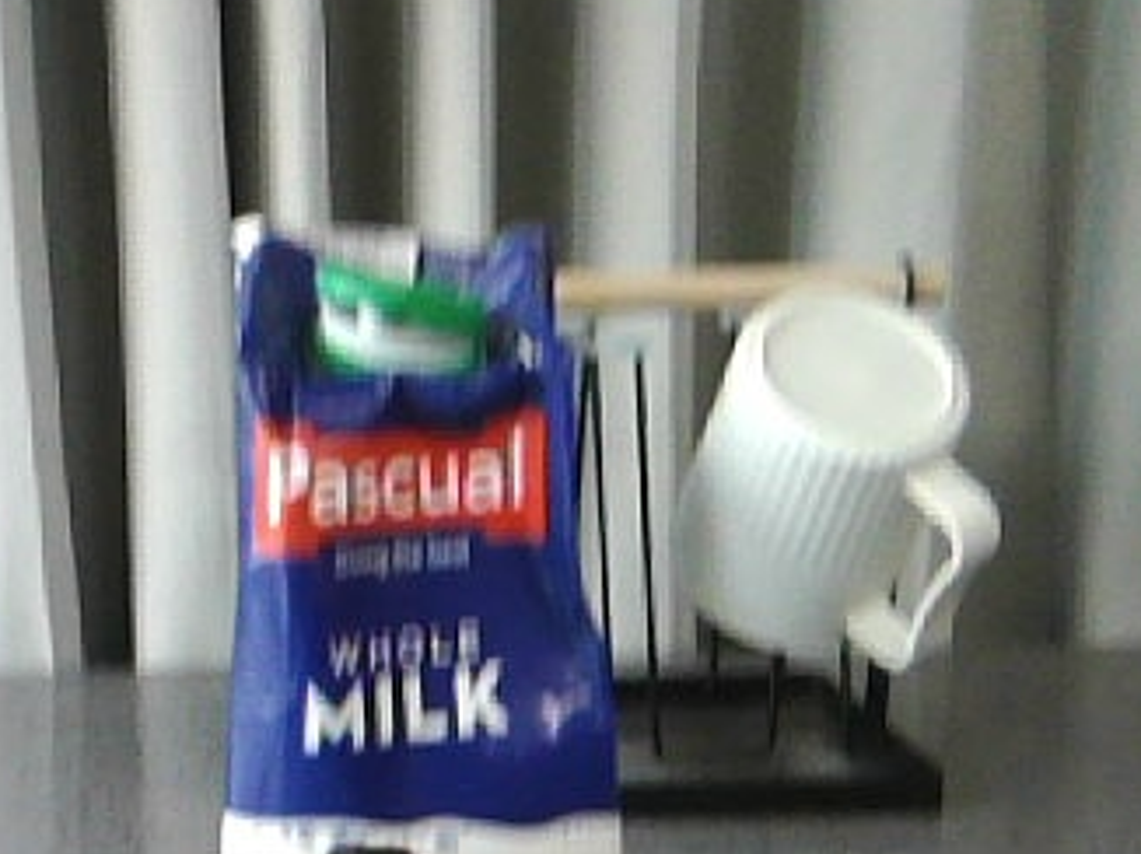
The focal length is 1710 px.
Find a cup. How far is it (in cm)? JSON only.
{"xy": [824, 491], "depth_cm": 54.0}
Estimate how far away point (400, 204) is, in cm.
74.2
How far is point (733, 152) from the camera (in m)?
0.773
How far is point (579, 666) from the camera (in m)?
0.288
